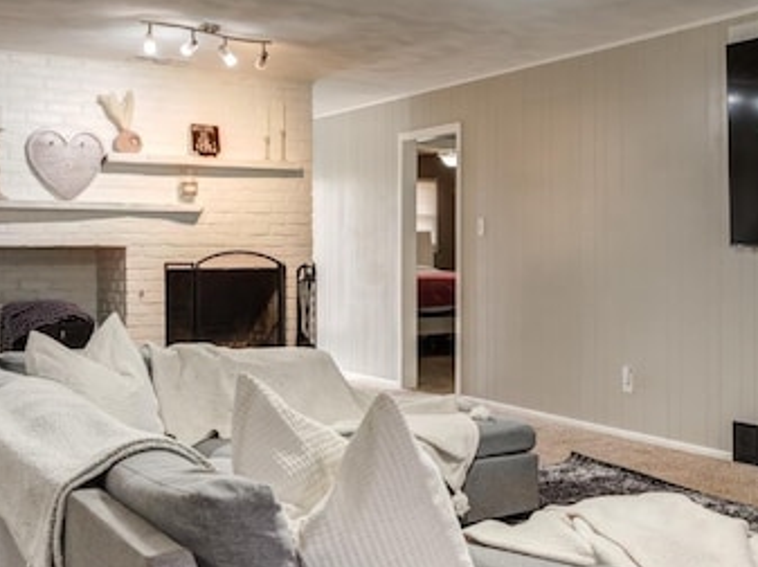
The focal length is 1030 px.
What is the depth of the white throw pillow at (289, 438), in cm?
188.5
